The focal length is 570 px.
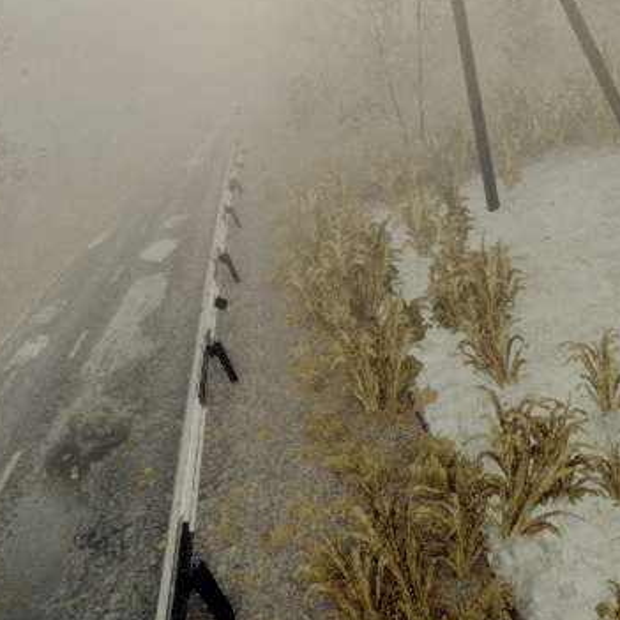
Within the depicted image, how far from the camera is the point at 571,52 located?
79.8ft

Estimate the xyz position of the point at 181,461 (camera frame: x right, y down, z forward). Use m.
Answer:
(-2.10, 2.42, 9.24)

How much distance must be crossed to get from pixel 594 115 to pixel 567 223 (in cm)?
388

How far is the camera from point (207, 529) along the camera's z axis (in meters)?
7.96

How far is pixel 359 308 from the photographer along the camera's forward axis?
12256 millimetres

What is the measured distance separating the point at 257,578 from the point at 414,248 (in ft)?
27.5

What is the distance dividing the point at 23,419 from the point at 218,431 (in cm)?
521

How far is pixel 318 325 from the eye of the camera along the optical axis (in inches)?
468

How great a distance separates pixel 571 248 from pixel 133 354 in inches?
392

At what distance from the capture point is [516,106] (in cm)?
1682

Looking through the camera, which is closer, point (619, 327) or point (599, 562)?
point (599, 562)

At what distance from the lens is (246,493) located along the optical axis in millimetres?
8290

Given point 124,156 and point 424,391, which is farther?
point 124,156

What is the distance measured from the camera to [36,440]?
11.2 meters

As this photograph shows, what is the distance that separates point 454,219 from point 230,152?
24834 mm

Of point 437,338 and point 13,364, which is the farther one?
point 13,364

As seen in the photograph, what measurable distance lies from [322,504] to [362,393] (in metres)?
1.82

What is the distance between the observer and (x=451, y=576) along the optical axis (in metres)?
6.31

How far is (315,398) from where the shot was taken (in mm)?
9755

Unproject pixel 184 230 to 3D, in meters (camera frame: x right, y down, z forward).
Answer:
(-4.90, -3.14, 21.59)

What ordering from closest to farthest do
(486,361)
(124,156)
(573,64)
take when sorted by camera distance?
(486,361) → (573,64) → (124,156)

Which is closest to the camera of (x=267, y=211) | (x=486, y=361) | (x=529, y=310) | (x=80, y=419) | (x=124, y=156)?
(x=486, y=361)
